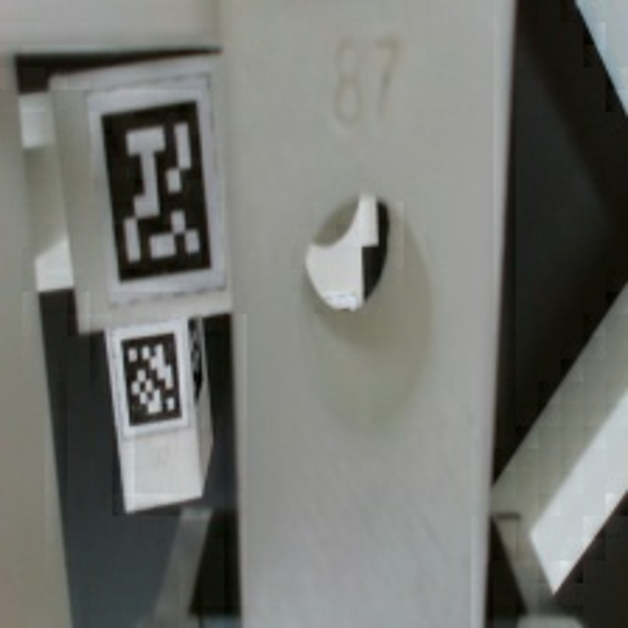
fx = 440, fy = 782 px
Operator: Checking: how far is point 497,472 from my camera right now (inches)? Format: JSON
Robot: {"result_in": 8.3}
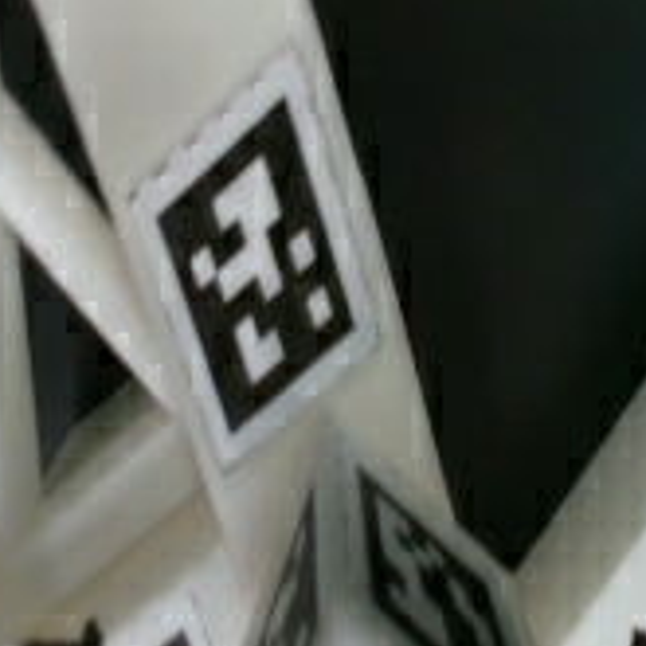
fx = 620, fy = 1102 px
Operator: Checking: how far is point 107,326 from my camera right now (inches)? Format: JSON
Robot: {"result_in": 3.7}
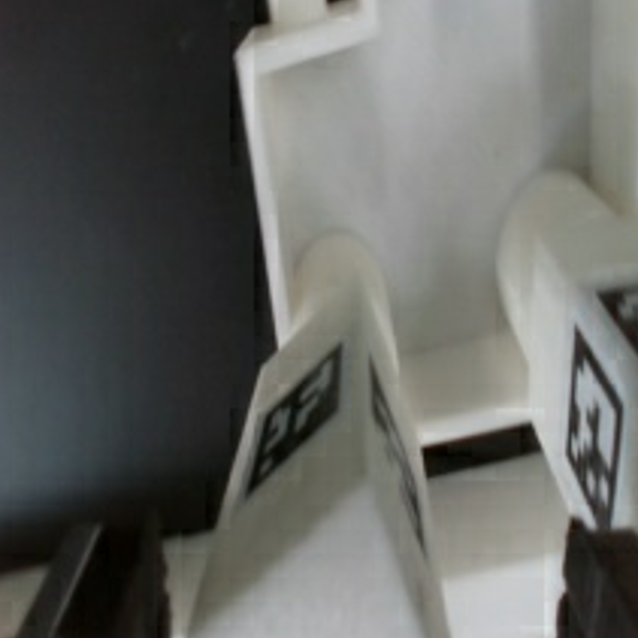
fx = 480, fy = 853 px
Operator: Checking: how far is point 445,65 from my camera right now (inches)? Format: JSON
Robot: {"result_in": 5.5}
